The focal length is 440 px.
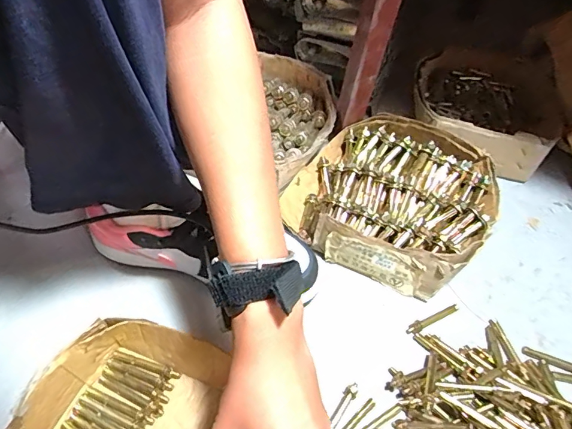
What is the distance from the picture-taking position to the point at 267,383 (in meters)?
0.278

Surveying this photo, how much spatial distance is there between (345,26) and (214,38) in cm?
39.6

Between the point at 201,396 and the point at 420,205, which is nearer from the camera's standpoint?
the point at 201,396

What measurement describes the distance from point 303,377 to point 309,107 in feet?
1.367

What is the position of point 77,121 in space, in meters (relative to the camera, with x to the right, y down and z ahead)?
(-0.120, -0.053, 0.253)

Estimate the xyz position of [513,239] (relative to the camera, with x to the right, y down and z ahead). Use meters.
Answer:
(0.285, 0.032, 0.553)

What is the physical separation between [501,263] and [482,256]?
22mm

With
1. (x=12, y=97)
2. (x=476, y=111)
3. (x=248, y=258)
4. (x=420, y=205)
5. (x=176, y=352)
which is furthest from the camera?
(x=476, y=111)

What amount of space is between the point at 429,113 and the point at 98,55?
48.7cm

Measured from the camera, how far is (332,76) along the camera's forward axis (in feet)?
2.111

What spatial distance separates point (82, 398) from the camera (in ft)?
1.299

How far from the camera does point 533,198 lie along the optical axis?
0.602 m

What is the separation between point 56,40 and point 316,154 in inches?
15.52

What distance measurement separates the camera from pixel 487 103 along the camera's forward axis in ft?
2.236

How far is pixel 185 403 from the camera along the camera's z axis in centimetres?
40.6

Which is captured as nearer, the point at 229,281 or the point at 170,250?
the point at 229,281

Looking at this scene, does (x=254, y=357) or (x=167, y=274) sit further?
(x=167, y=274)

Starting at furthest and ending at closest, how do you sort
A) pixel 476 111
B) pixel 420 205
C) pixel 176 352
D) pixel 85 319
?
pixel 476 111 → pixel 420 205 → pixel 85 319 → pixel 176 352

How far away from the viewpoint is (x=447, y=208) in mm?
516

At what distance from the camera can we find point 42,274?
478mm

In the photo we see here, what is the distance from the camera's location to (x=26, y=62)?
0.641 feet

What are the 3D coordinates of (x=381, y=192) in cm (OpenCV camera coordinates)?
(11.3, -2.7, 52.3)

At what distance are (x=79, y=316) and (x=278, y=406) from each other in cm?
28.1
